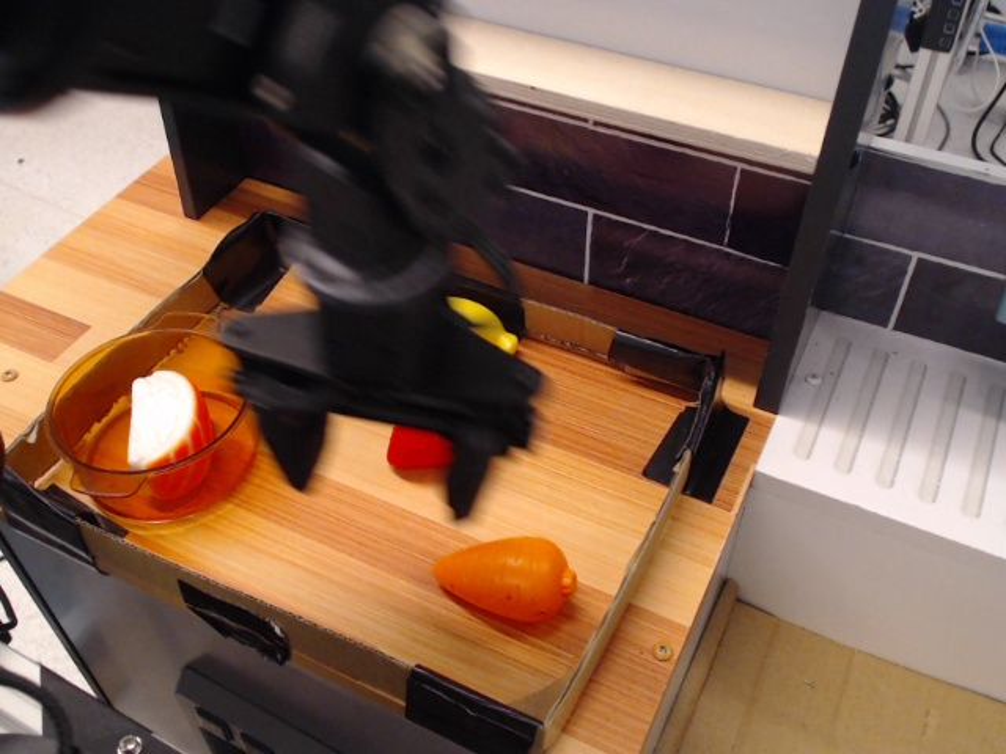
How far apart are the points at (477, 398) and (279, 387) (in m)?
0.062
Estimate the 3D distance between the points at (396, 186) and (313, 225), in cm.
3.7
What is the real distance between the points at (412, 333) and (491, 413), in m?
0.039
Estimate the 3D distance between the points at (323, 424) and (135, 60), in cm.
19.2
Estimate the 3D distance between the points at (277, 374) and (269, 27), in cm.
14.5
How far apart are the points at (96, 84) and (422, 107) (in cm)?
7.1
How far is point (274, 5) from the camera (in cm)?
16.6
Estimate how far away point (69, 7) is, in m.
0.128
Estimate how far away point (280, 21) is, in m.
0.168
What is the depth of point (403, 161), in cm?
21.0
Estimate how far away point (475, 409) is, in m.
0.288
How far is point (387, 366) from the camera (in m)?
0.272
